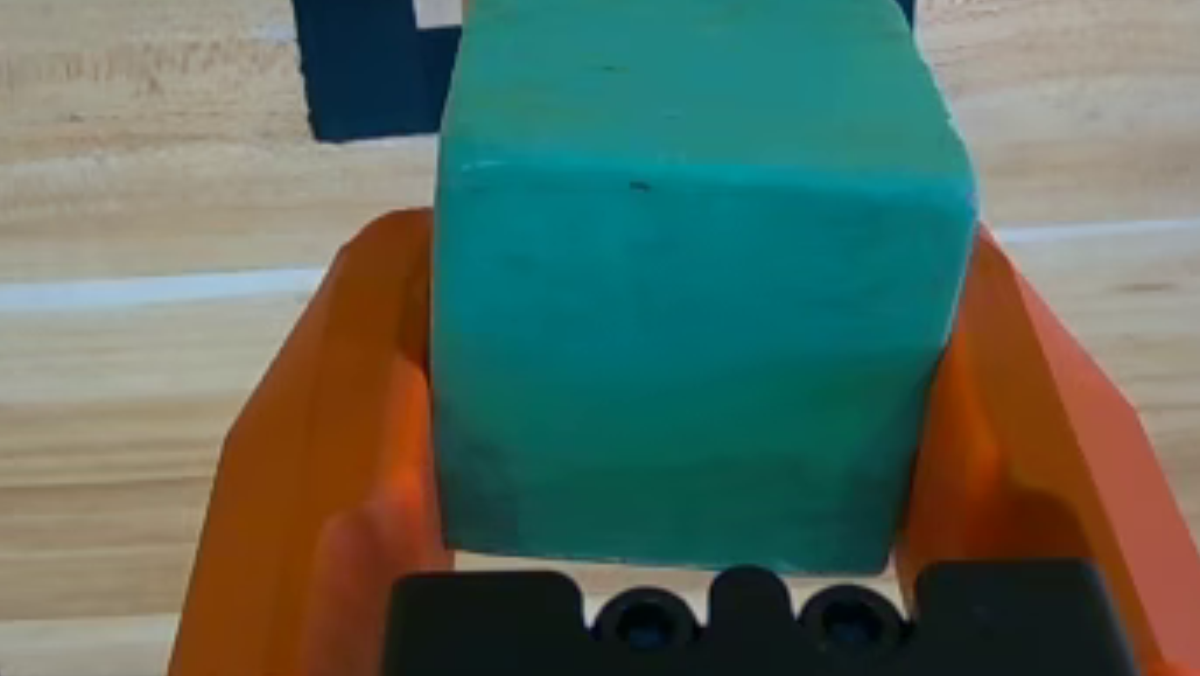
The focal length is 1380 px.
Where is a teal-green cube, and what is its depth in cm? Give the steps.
Position in the image: (708, 197)
Opposite edges: (437, 250), (961, 283)
Size in the image = sqrt((961 - 437)^2 + (283 - 250)^2) = 525 px
Physical size: about 3.9 cm
Depth = focal length * physical size / size in the image = 1380 * 3.9 / 525 = 10.3 cm
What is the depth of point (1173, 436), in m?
0.273
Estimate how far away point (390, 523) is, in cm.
9.8
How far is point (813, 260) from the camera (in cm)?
10.3
